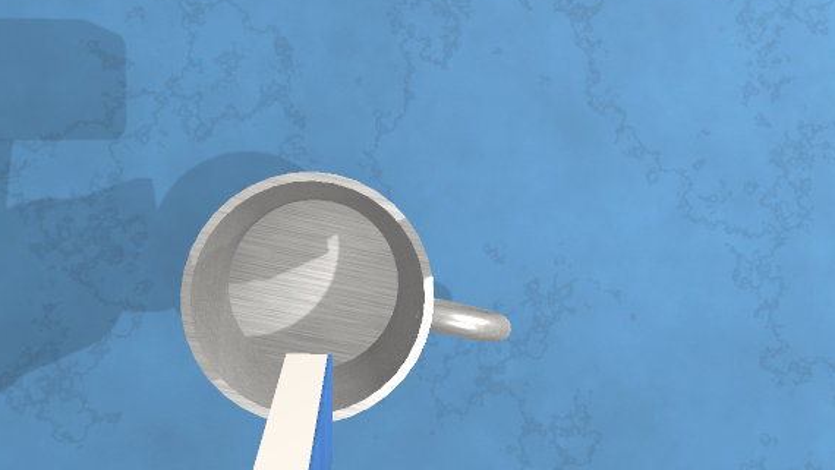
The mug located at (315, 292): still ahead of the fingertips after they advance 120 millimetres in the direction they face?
Yes.
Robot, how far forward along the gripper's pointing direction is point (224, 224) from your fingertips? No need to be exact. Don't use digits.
One hundred sixteen millimetres.
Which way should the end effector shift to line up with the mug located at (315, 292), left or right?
Left.
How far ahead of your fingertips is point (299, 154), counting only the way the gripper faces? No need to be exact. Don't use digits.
One hundred ninety millimetres.
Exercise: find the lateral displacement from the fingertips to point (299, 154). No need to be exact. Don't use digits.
Left sixty-nine millimetres.
